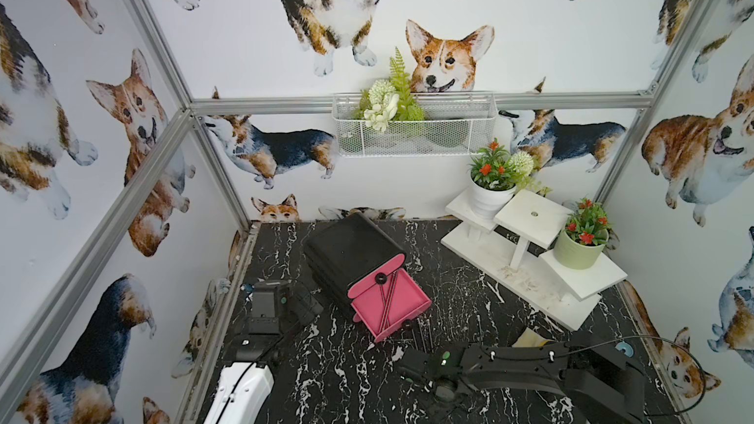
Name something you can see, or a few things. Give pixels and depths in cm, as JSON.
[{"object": "green pot red flowers", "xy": [580, 243], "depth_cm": 83.3}, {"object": "white pot red flowers", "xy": [495, 175], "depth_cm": 92.1}, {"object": "green fern white flowers", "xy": [382, 102], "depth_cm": 81.1}]
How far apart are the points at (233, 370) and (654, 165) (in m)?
1.102
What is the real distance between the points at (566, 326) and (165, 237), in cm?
102.0
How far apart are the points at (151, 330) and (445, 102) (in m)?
0.864
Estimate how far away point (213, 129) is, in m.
1.007
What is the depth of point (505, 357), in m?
0.559
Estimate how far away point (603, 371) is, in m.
0.508
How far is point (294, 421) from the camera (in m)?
0.833
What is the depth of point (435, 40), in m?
0.859
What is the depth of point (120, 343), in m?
0.707
